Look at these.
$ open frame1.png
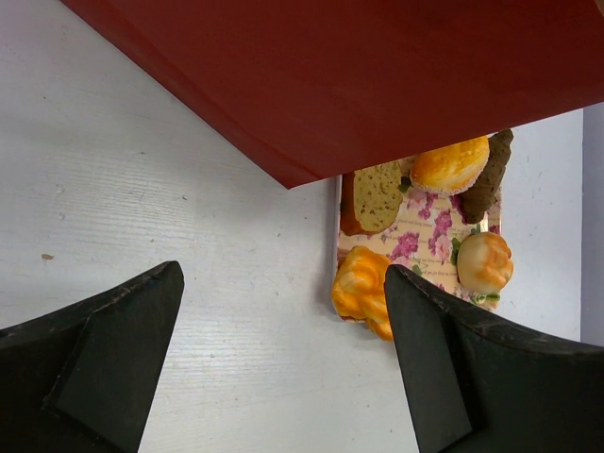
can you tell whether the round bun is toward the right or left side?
Right.
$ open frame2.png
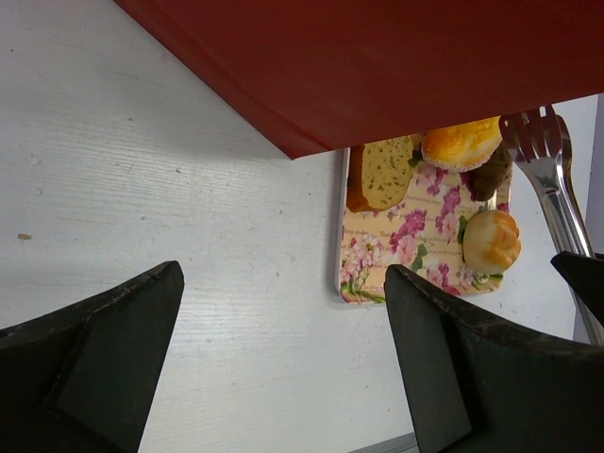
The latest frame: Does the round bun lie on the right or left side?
Right.
